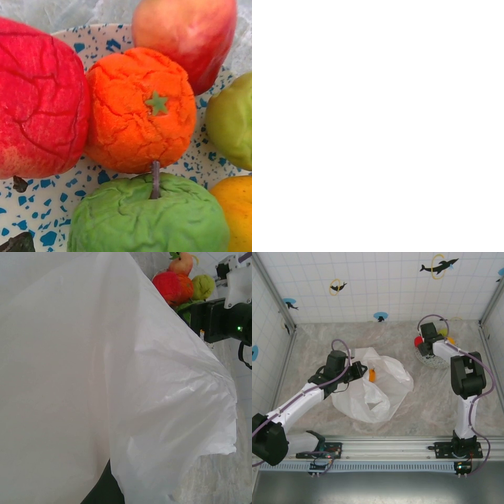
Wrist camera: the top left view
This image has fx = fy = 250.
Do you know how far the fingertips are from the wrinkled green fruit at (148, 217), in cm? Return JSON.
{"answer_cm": 1.6}
